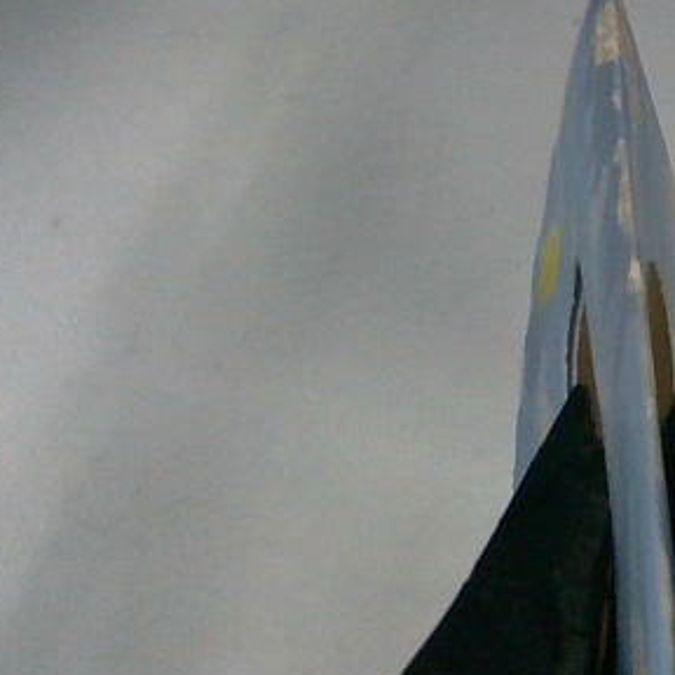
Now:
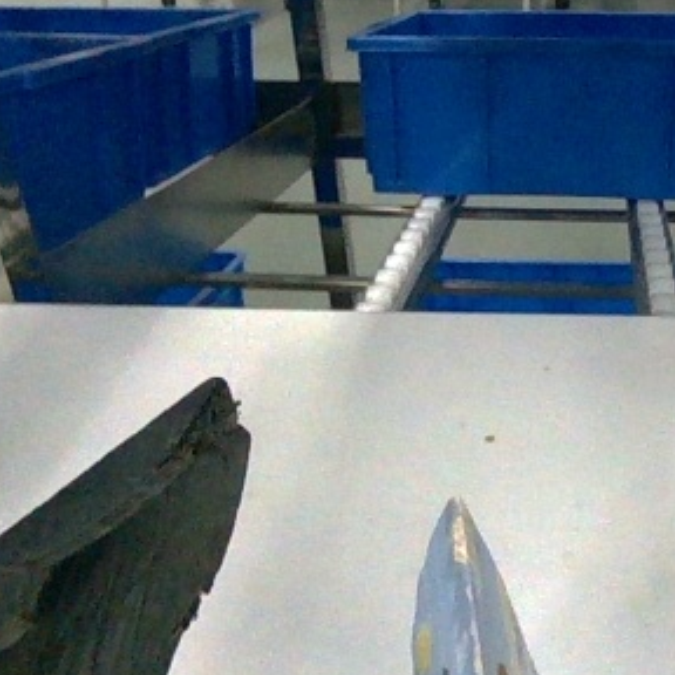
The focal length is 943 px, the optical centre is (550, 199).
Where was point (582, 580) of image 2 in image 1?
out of view
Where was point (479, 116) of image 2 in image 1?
out of view
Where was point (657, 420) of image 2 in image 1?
out of view
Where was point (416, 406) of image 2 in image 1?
out of view
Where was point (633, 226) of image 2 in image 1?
out of view
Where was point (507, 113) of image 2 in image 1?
out of view
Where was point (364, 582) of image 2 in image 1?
[427, 215]
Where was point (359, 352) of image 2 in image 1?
out of view
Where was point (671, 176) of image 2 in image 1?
out of view
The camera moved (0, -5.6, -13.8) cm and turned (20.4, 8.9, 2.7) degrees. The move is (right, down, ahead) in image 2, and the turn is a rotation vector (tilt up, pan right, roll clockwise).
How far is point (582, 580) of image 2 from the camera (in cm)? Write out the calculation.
In image 1: out of view, so can't triangulate
Estimated depth ≈ 40.2 cm
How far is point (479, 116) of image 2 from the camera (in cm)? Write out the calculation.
In image 1: out of view, so can't triangulate
Estimated depth ≈ 97.3 cm
